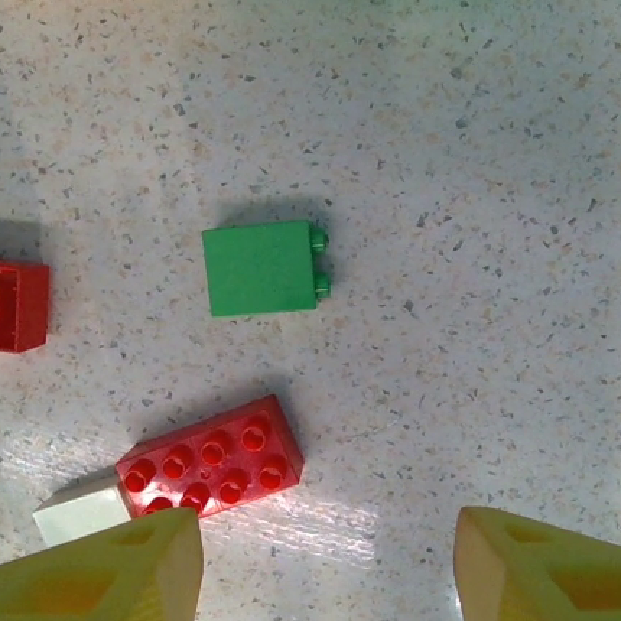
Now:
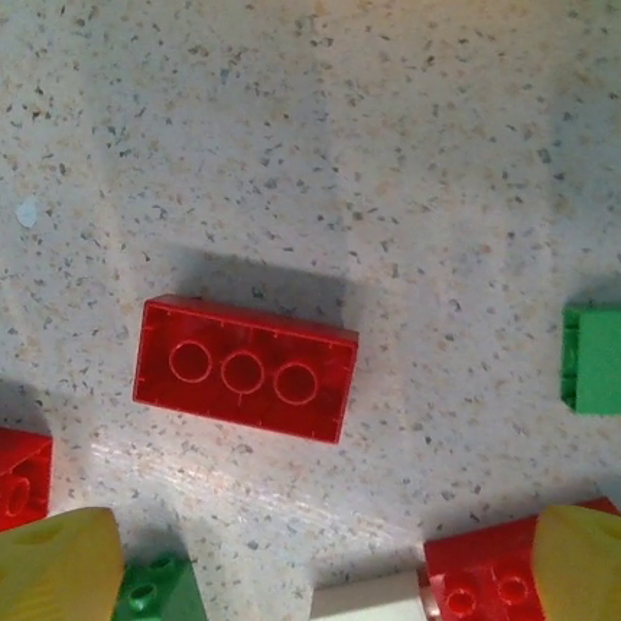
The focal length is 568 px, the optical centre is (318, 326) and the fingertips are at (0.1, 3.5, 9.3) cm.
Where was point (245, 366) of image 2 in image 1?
out of view
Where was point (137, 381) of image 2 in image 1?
out of view
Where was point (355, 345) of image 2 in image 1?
[36, 273]
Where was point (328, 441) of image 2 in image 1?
[10, 350]
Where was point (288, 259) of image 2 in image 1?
out of view
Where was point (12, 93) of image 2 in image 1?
out of view
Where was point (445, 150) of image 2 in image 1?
[102, 111]
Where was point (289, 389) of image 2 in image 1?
out of view
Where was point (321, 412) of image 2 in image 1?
[3, 327]
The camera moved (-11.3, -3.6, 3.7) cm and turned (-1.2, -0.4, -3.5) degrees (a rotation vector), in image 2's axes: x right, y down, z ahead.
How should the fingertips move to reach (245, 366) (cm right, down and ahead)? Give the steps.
Match in image 1: out of view, so can't triangulate
Depth by eye ≈ 16.9 cm
Right of the camera = (x - centre x) * depth / focal length = (245 - 318) * 16.9 / 568 = -2.2 cm
Down from the camera = (y - centre y) * depth / focal length = (366 - 326) * 16.9 / 568 = 1.2 cm
From the fingertips = (right, down, depth) - fingertips = (-2.2, 1.2, 16.9) - (0.1, 3.5, 9.3) = (-2.3, -2.3, 7.6) cm
Between the fingers? no
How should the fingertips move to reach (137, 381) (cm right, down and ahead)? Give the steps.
Match in image 1: out of view, so can't triangulate
Depth by eye ≈ 16.9 cm
Right of the camera = (x - centre x) * depth / focal length = (137 - 318) * 16.9 / 568 = -5.4 cm
Down from the camera = (y - centre y) * depth / focal length = (381 - 326) * 16.9 / 568 = 1.6 cm
From the fingertips = (right, down, depth) - fingertips = (-5.4, 1.6, 16.9) - (0.1, 3.5, 9.3) = (-5.5, -1.9, 7.6) cm
Between the fingers? no
